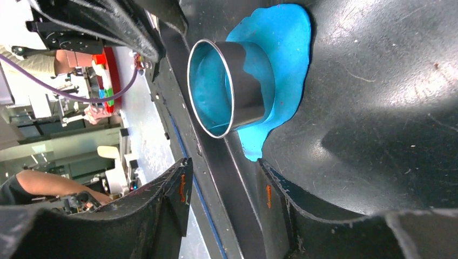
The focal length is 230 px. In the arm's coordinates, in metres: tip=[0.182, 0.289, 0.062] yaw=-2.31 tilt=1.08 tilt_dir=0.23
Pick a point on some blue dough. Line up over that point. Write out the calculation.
Blue dough: at (275, 28)
Spot straight below the gripper: (281, 146)
Gap right in the image: about -0.008 m
Gap up in the image: about 0.082 m
Image right, in the arm's axes = (cos(yaw), sin(yaw)) = (cos(-2.31), sin(-2.31)) = (-0.674, -0.739)
Image up, in the arm's axes = (-sin(yaw), cos(yaw)) = (0.739, -0.674)
Move = gap right * image right + gap up * image up = -0.008 * (-0.674, -0.739) + 0.082 * (0.739, -0.674) = (0.066, -0.049) m
Goal = tip + move = (0.182, 0.289) + (0.066, -0.049) = (0.248, 0.240) m
Length of the move = sqrt(0.066^2 + (-0.049)^2) = 0.082 m
Lined up to begin with (within 0.02 m)? 0.082 >= 0.02, so no
